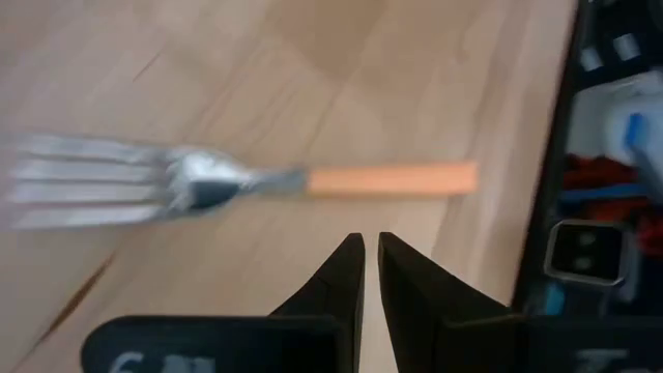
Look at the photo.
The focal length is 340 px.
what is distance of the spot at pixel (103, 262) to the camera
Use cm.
10.4 cm
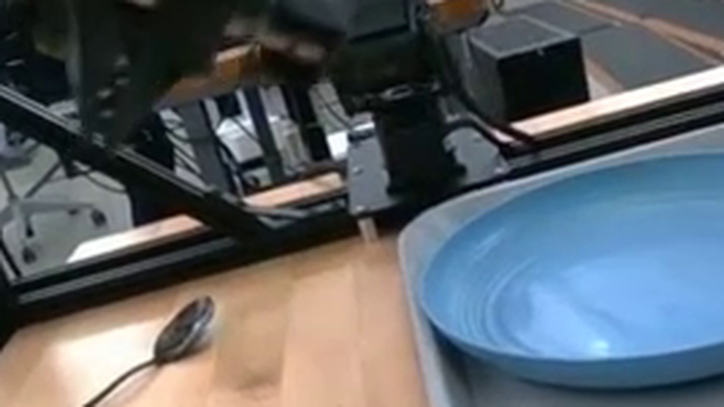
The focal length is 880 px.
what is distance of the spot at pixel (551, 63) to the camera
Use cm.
239.3 cm
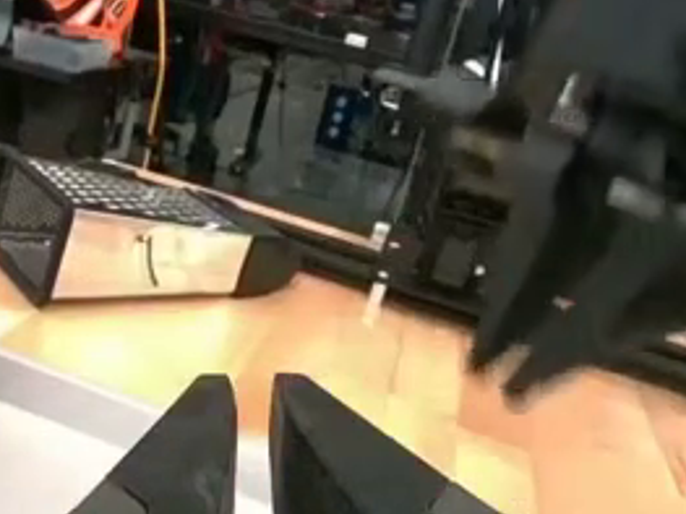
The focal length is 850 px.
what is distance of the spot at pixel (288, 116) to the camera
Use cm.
360.0 cm
